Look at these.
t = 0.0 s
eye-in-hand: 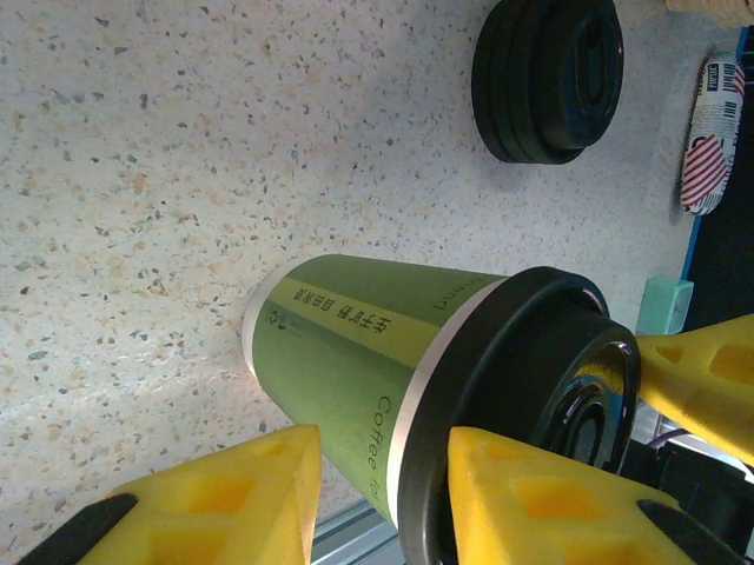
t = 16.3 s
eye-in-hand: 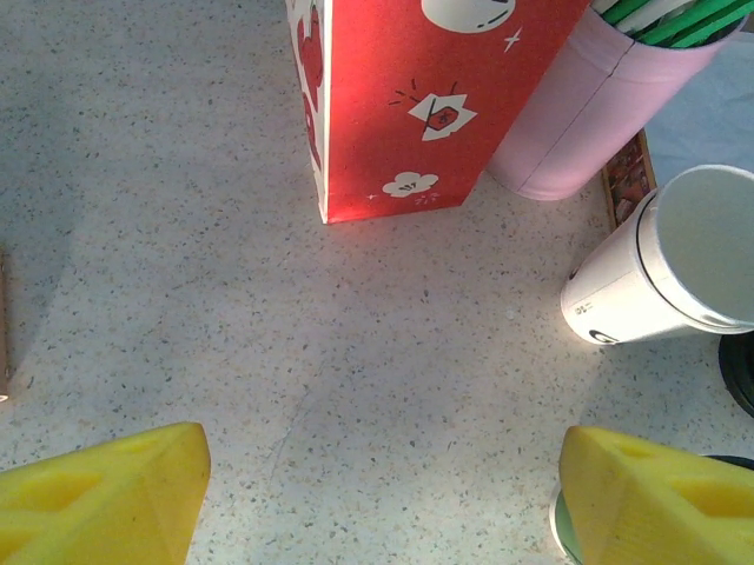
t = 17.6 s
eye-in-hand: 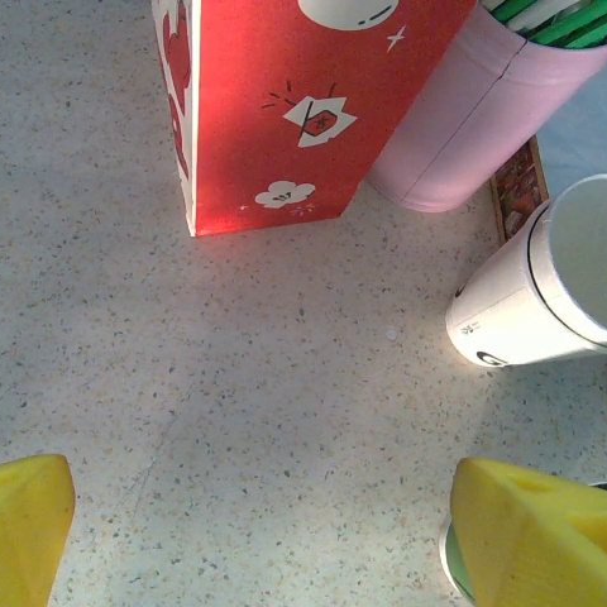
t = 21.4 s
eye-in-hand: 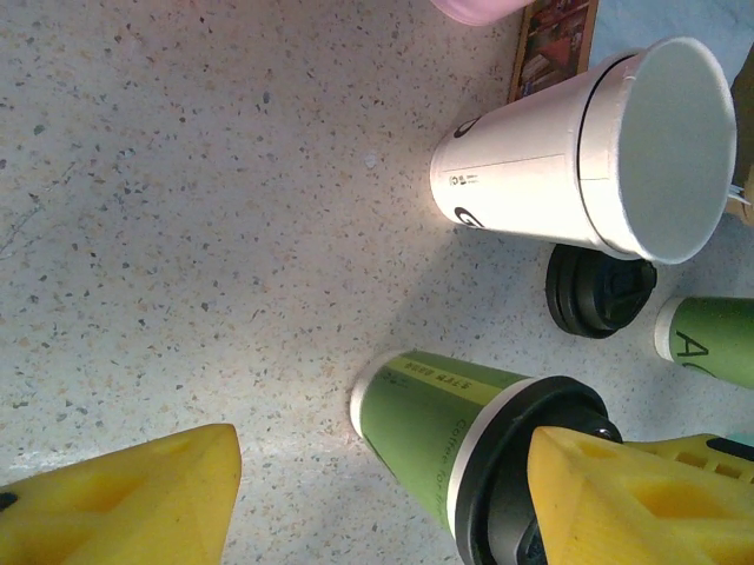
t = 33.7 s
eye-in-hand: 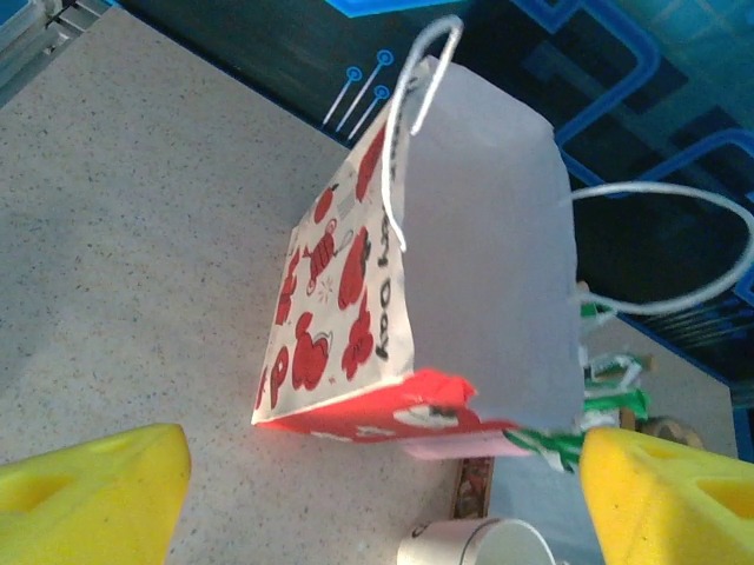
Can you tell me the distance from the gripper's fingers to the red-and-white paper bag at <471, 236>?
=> 218 millimetres
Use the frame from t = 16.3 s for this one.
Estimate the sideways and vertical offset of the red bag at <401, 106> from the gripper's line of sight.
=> Right by 7 millimetres and up by 48 millimetres
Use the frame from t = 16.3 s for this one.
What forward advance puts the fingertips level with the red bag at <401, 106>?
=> 171 millimetres
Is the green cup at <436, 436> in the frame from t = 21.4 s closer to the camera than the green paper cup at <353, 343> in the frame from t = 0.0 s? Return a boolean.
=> False
